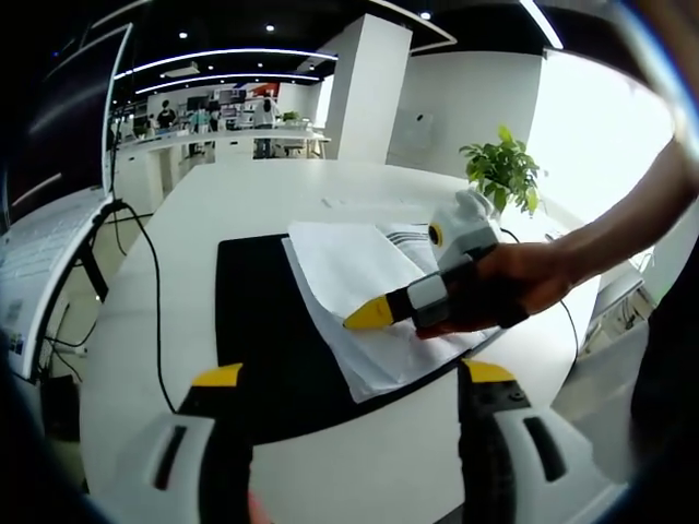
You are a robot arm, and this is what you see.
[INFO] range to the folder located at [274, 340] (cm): 22.1
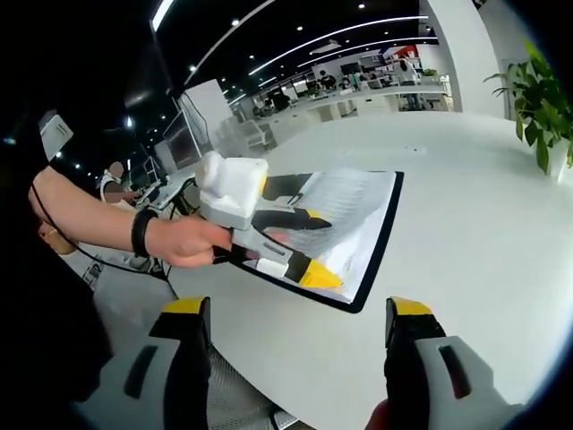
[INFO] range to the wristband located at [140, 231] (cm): 18.7
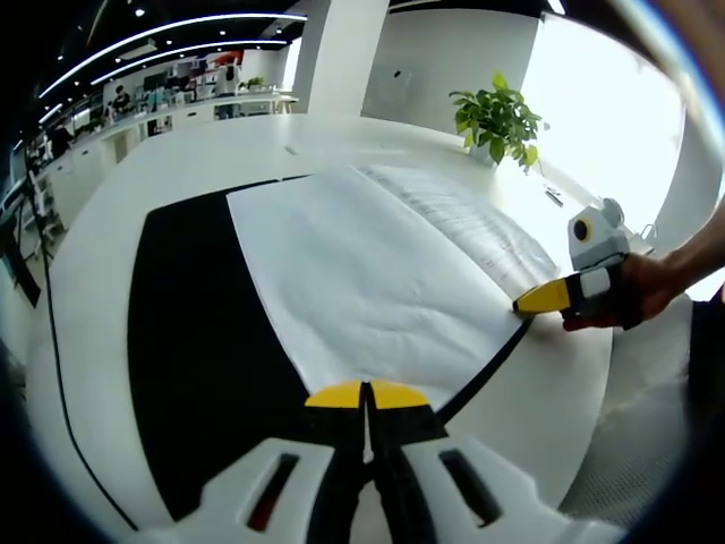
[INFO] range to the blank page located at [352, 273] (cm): 18.3
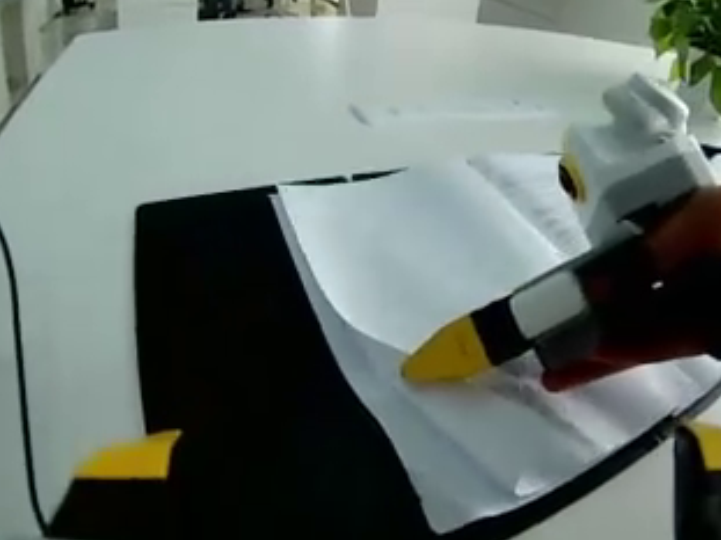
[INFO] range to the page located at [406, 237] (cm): 35.9
